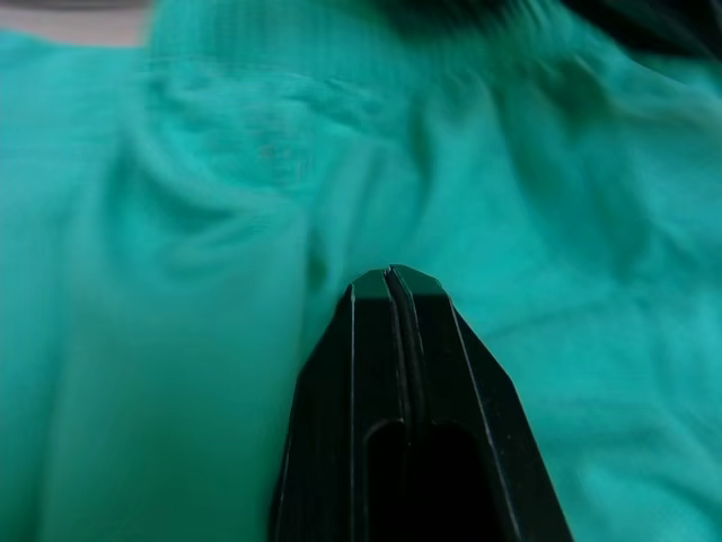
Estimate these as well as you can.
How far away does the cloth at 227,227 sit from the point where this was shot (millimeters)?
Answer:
88 millimeters
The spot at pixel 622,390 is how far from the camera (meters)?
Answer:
0.090 meters
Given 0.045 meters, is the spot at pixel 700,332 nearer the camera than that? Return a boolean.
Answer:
false
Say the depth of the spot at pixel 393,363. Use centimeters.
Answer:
6.3 centimeters
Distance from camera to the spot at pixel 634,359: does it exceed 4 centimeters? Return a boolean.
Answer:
true
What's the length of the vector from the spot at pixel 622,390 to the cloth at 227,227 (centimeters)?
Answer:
8.7 centimeters
